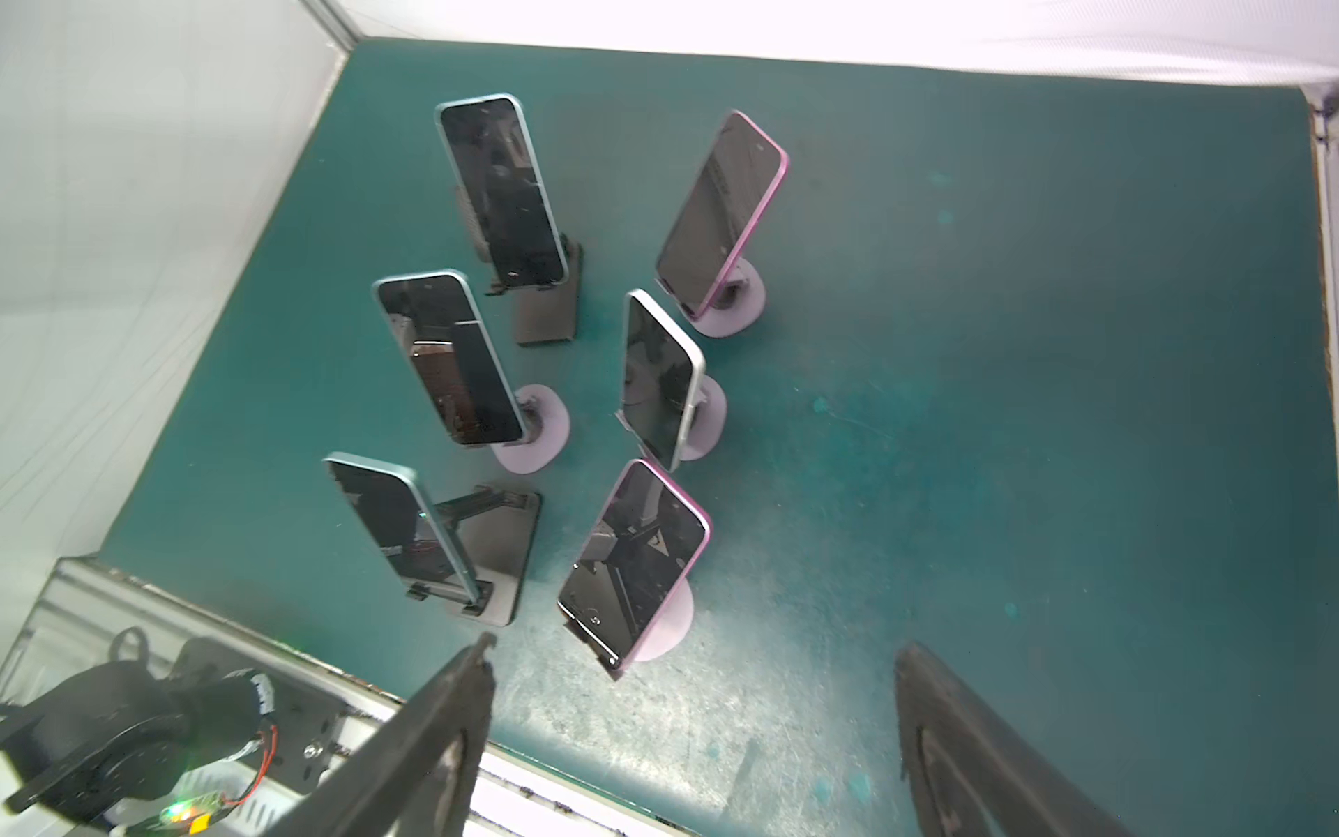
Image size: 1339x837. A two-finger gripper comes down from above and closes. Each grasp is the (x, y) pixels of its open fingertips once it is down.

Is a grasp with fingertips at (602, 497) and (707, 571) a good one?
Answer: Yes

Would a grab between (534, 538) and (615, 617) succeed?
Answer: No

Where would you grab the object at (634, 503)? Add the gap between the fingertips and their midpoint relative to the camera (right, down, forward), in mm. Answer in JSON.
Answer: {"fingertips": [[589, 525], [678, 617]], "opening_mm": 90, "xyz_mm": [-44, 112, 338]}

